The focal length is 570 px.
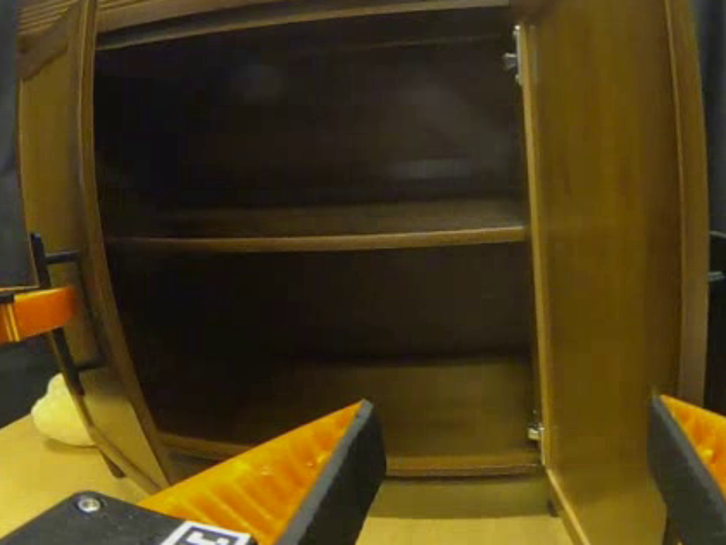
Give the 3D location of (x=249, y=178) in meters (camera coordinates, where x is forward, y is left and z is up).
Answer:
(0.858, 0.184, 0.159)

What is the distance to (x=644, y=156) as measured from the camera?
17.3 cm

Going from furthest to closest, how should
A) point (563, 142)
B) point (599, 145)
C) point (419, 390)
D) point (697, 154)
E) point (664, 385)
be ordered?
1. point (419, 390)
2. point (563, 142)
3. point (599, 145)
4. point (664, 385)
5. point (697, 154)

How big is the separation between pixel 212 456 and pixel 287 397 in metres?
0.174

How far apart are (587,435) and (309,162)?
0.627 m

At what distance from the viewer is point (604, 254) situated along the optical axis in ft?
0.792

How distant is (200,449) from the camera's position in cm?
62.5

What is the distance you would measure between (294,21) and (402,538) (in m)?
0.598

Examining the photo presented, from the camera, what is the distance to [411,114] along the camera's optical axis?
761 mm

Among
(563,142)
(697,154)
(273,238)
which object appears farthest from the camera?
(273,238)

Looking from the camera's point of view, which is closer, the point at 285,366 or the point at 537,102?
the point at 537,102

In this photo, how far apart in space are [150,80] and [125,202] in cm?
21.6

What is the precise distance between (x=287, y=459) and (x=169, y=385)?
0.748 m

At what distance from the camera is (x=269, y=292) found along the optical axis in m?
0.930

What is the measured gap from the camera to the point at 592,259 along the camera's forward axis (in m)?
0.268

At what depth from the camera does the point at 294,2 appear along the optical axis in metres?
0.423

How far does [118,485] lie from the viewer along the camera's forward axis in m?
0.646

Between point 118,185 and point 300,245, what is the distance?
1.254 ft

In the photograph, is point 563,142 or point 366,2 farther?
point 366,2

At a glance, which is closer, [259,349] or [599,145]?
[599,145]

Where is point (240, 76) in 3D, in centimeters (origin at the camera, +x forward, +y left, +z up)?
(81.8, 20.8, 33.5)

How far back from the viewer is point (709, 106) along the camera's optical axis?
90.5 cm

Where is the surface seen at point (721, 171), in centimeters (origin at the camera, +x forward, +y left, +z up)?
(92.4, -71.6, 20.8)
